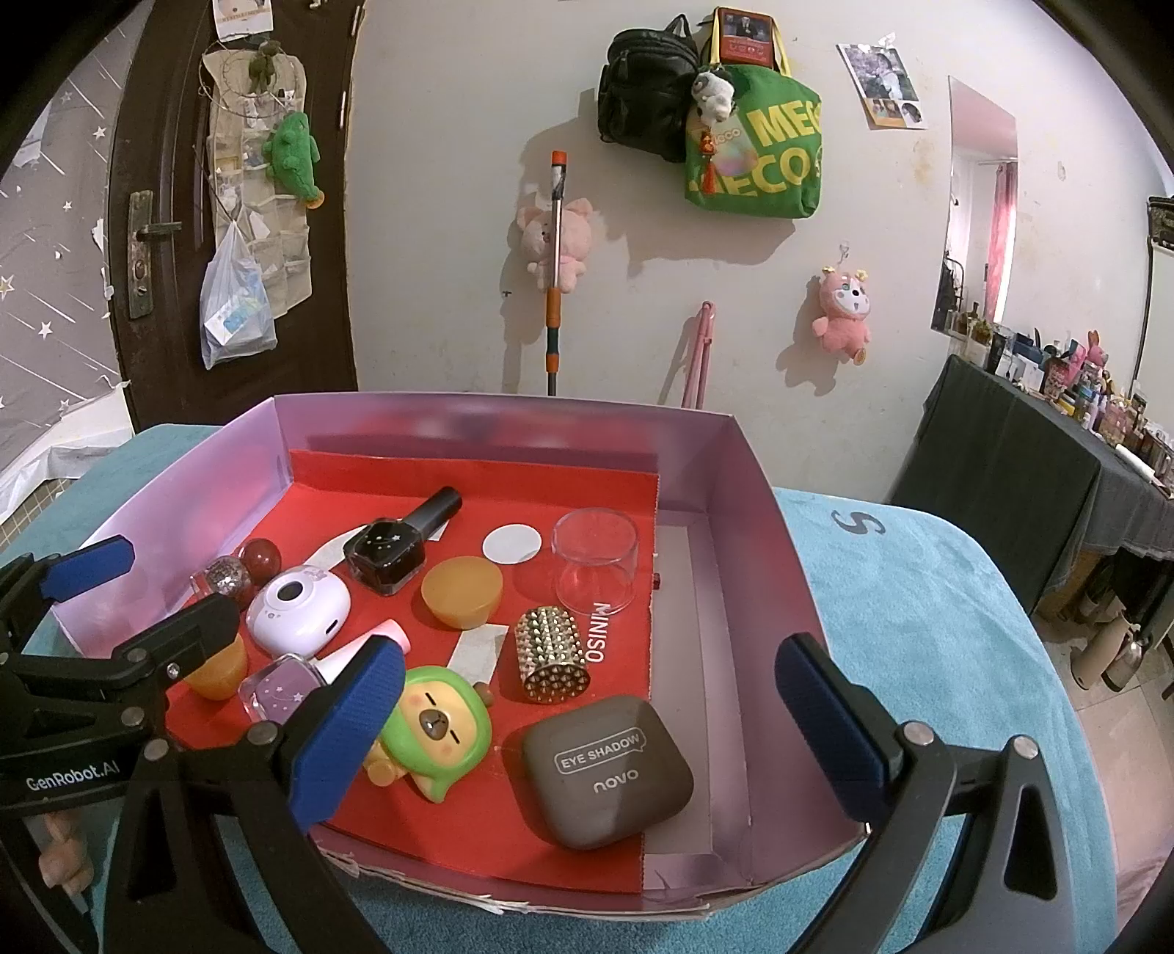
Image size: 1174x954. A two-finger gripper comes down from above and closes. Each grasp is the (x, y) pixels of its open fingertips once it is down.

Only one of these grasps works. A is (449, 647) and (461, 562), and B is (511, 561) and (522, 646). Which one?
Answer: A

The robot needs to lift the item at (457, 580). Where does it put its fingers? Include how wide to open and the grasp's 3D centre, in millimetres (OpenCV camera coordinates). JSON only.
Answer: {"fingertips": [[403, 611], [525, 590]], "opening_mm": 59, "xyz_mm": [-57, 42, 199]}

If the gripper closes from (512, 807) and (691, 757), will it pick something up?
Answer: Yes

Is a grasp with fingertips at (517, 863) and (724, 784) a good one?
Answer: No

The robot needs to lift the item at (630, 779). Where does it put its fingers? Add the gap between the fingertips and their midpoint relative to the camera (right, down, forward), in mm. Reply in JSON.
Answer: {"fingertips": [[503, 811], [692, 741]], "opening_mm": 71, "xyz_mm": [5, 90, 132]}

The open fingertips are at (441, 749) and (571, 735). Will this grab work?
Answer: No

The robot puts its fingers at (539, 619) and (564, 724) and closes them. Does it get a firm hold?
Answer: Yes

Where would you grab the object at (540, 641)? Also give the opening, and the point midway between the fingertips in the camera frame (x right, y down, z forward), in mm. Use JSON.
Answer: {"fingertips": [[491, 674], [606, 658]], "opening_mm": 46, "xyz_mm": [-15, 62, 169]}

